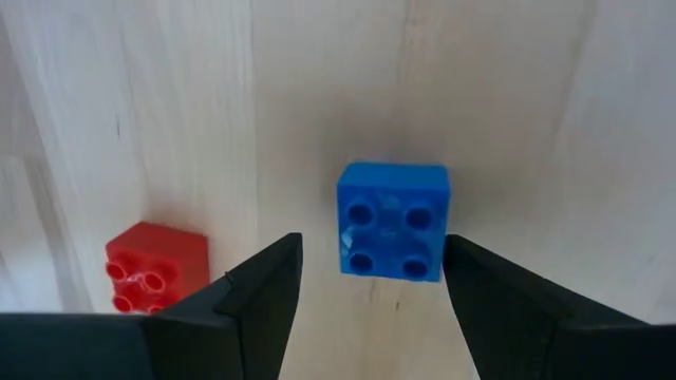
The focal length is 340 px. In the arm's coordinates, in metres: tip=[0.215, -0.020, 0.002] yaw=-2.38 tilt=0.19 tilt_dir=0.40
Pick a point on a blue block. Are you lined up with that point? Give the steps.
Blue block: at (393, 194)
Going straight down, the gripper lands at: (372, 253)
Offset right in the picture ≈ 0.006 m
Offset up in the picture ≈ 0.022 m
Picture right, in the arm's axes = (cos(yaw), sin(yaw)) = (cos(-2.38), sin(-2.38)) = (-0.724, -0.690)
Picture up, in the arm's axes = (-sin(yaw), cos(yaw)) = (0.690, -0.724)
Move = offset right * picture right + offset up * picture up = 0.006 * (-0.724, -0.690) + 0.022 * (0.690, -0.724) = (0.011, -0.020) m
New position = tip + move = (0.215, -0.020) + (0.011, -0.020) = (0.226, -0.040) m
Distance to move = sqrt(0.011^2 + (-0.020)^2) = 0.023 m
Lined up (within 0.02 m)? 0.023 >= 0.02, so no
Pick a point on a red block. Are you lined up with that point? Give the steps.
Red block: at (158, 254)
Going straight down, the gripper lands at: (372, 253)
Offset right in the picture ≈ -0.081 m
Offset up in the picture ≈ -0.008 m
Picture right, in the arm's axes = (cos(yaw), sin(yaw)) = (cos(-2.38), sin(-2.38)) = (-0.724, -0.690)
Picture up, in the arm's axes = (-sin(yaw), cos(yaw)) = (0.690, -0.724)
Move = offset right * picture right + offset up * picture up = -0.081 * (-0.724, -0.690) + (-0.008) * (0.690, -0.724) = (0.053, 0.062) m
New position = tip + move = (0.215, -0.020) + (0.053, 0.062) = (0.268, 0.042) m
Distance to move = sqrt(0.053^2 + 0.062^2) = 0.082 m
Lined up (within 0.02 m)? 0.082 >= 0.02, so no
